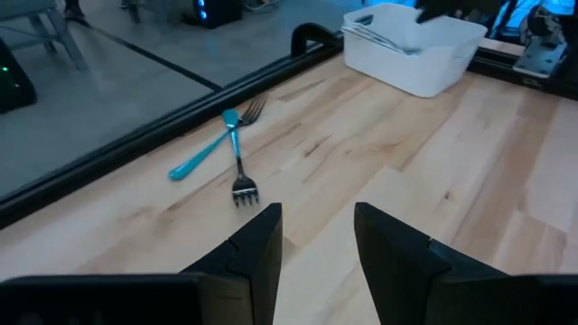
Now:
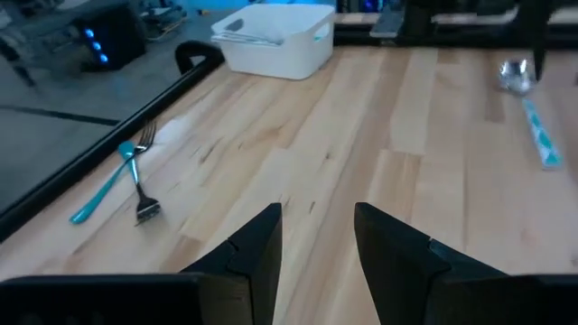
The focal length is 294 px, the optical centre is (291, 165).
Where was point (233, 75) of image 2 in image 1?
[347, 70]
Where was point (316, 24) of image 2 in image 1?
[463, 43]
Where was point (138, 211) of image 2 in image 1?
[234, 190]
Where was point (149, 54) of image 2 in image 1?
[243, 22]
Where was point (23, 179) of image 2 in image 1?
[108, 104]
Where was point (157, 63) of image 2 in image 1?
[249, 32]
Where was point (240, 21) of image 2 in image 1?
[371, 16]
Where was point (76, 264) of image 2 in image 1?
[167, 222]
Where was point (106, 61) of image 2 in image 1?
[204, 18]
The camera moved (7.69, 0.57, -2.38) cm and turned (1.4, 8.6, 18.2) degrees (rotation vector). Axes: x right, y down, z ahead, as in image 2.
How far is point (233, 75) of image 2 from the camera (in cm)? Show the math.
In image 1: (347, 70)
Lens distortion: small
With the camera's turn undone = (347, 70) rotated by (-1.4, -8.6, -18.2) degrees = (272, 73)
Disparity in x = 272 − 233 = 39 px
Pixels from centre = 272 − 291 = -19 px
Depth = (focal length × move right − pixels from centre × move ahead) ÷ disparity = (294 × 7.69 − (-19) × (-2.38)) ÷ 39 = (2260.86 − 45.22) ÷ 39 = 2215.64 ÷ 39 = 56.8 cm
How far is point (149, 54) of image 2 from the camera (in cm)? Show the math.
In image 1: (243, 22)
Lens distortion: small
With the camera's turn undone = (243, 22) rotated by (-1.4, -8.6, -18.2) degrees = (154, 54)
Disparity in x = 154 − 149 = 5 px, too small to triangulate
Depth by eye ≈ 334.3 cm
